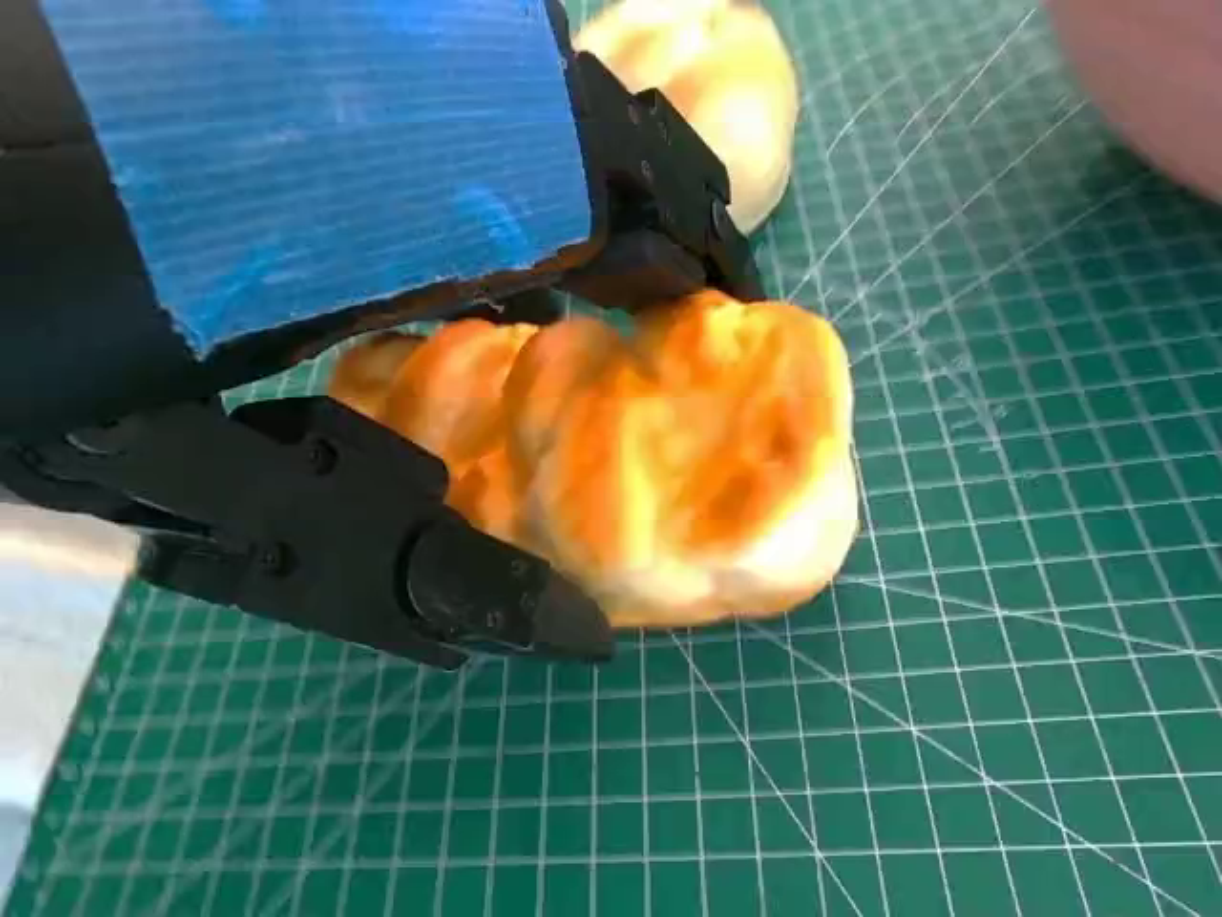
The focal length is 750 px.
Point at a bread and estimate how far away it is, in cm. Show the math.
Location: (669, 459)
Endpoints: (605, 324), (641, 625)
Span in the image = sqrt((641 - 605)**2 + (625 - 324)**2) = 303 px
True span ~ 4.7 cm
Distance = focal length * true span / span in the image = 750 * 4.7 / 303 = 11.6 cm
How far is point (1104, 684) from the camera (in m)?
0.13
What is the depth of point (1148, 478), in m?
0.15
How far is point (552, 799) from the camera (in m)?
0.14
